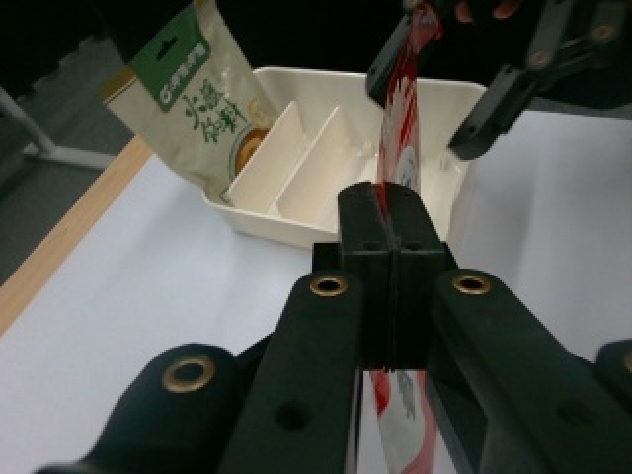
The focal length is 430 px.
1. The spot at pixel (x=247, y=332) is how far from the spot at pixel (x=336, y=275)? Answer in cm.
28.7 centimeters
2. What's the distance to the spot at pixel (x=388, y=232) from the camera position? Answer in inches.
3.8 inches
